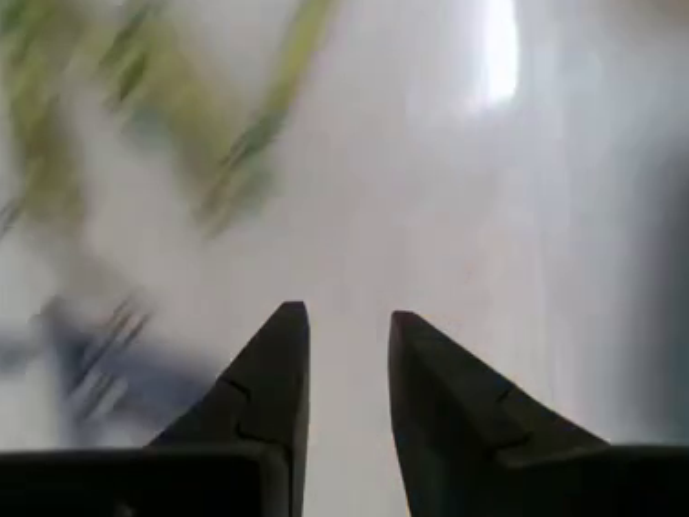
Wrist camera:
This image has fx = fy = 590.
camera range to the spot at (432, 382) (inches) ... 3.3
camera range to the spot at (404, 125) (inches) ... 8.8
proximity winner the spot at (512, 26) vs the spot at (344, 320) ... spot at (512, 26)
